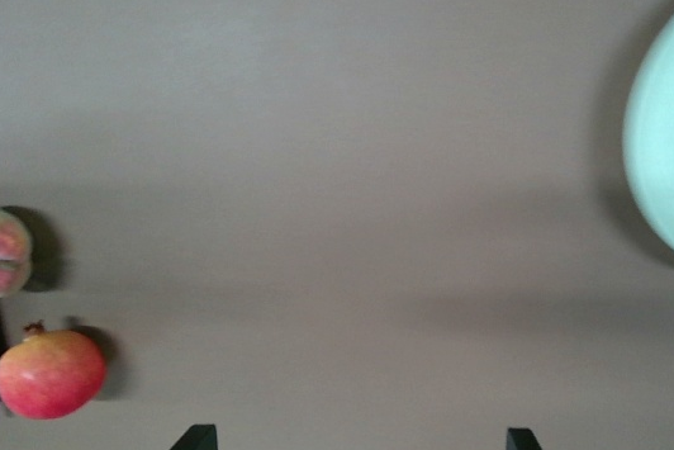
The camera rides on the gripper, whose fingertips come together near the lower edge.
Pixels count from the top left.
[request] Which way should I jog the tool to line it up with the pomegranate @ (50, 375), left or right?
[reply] left
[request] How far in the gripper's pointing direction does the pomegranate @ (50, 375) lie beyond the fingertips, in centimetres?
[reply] 24.5
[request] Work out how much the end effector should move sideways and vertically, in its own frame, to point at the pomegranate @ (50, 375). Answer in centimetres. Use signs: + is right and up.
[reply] (-28.3, -6.7)
